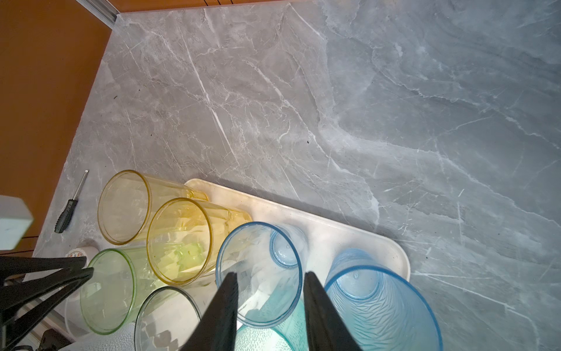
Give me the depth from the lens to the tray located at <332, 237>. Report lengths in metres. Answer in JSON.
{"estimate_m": 0.291}
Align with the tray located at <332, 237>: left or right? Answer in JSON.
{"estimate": "right"}
